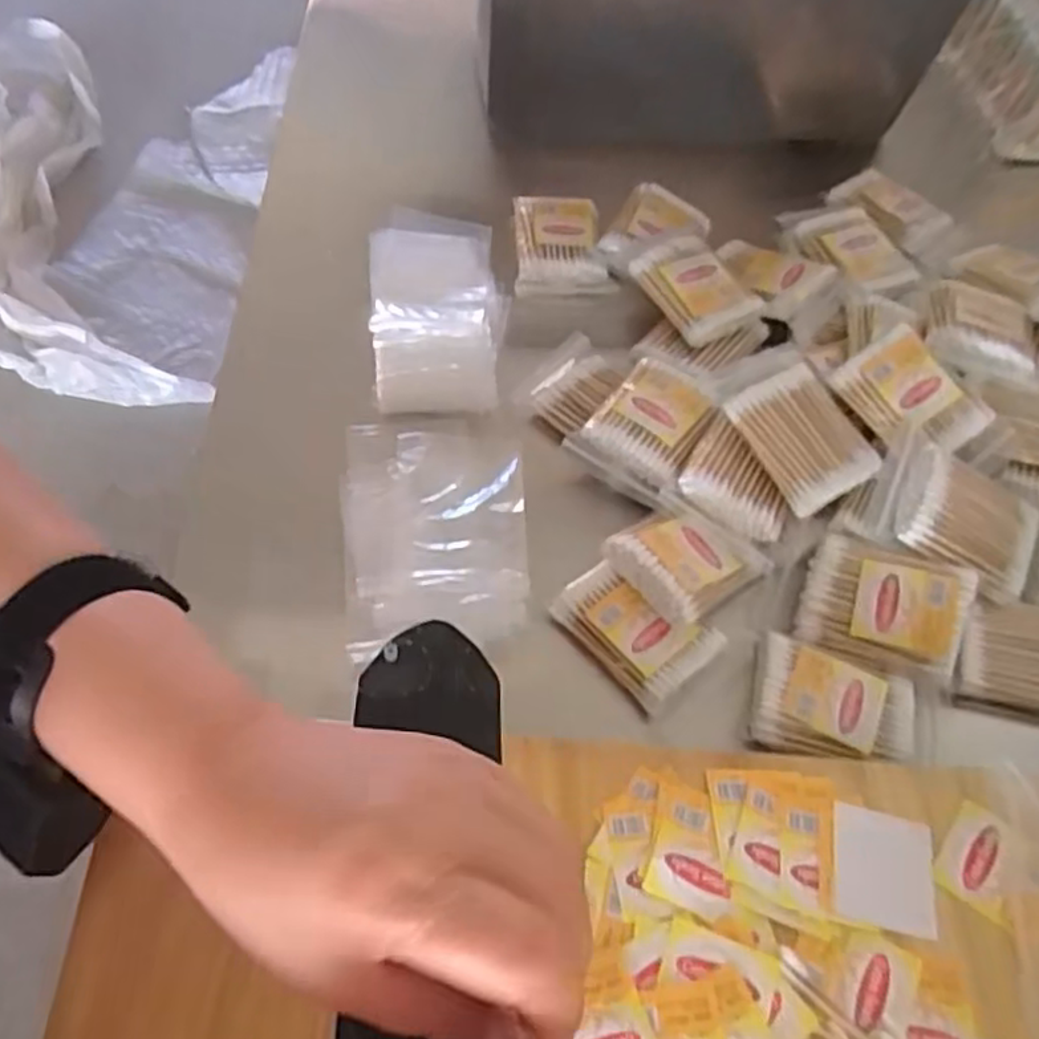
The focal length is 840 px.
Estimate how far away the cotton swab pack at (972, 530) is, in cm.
42.9
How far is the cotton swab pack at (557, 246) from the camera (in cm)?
56.2
